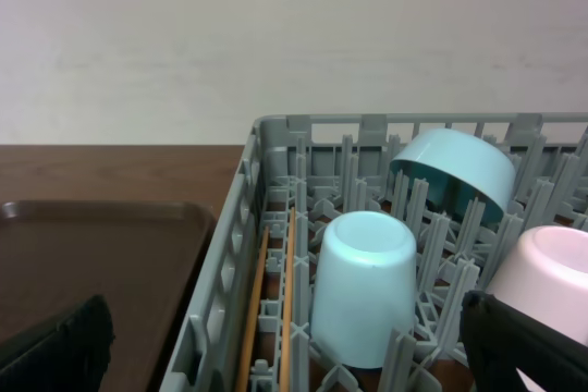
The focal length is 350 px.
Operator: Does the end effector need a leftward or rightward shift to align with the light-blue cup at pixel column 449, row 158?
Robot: From what I can see, right.
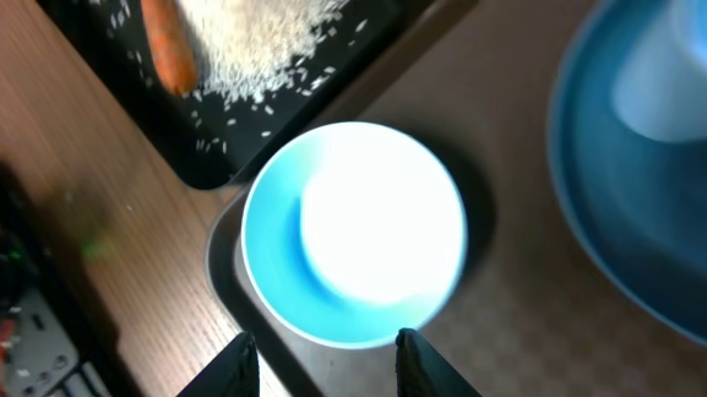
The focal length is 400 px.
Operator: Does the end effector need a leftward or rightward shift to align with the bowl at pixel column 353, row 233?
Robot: From what I can see, right.
